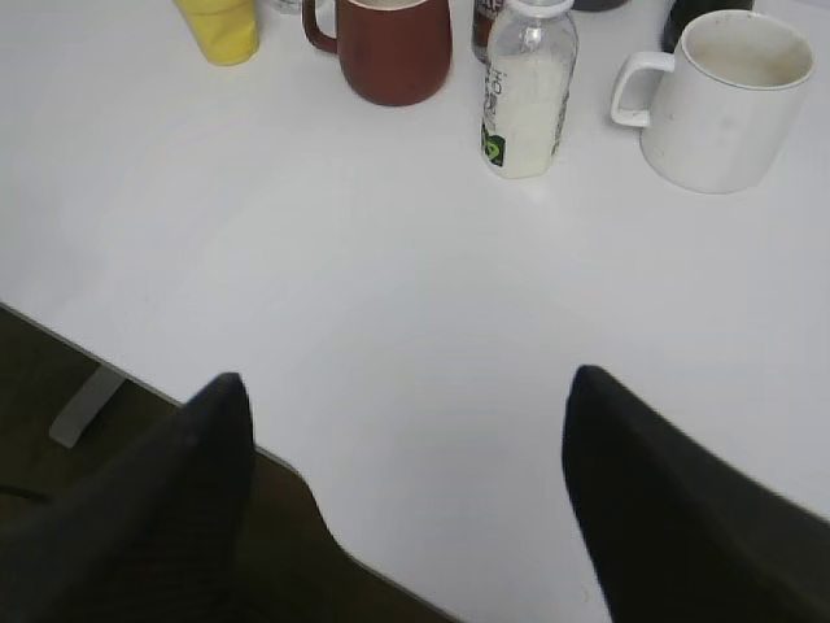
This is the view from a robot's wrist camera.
[request] Give me the side offset to the bottle near <534, 44>, measured from the fingertips. Roughly is fine.
[reply] 8 centimetres right
[request] vertical offset of the bottle near <534, 44> from the tool axis in the end effector's frame? Roughly is fine.
[reply] 5 centimetres up
